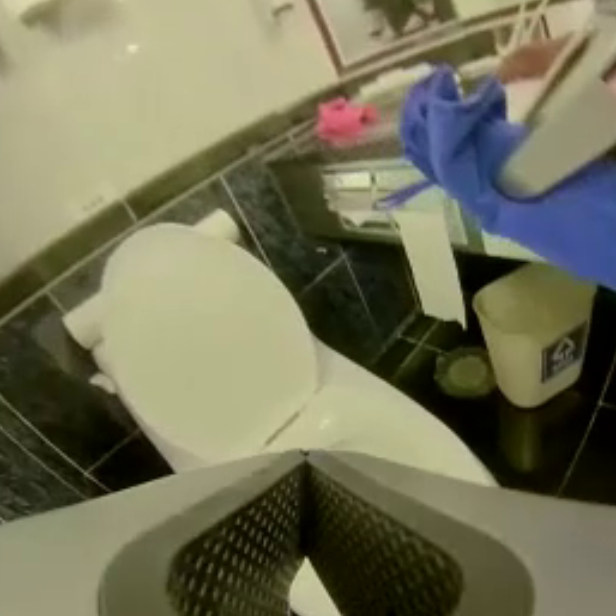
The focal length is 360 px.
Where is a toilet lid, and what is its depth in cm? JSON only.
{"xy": [204, 336], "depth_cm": 62.5}
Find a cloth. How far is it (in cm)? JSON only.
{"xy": [593, 226], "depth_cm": 14.5}
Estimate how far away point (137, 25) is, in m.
0.652
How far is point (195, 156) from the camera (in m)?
0.788
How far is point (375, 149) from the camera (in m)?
0.614
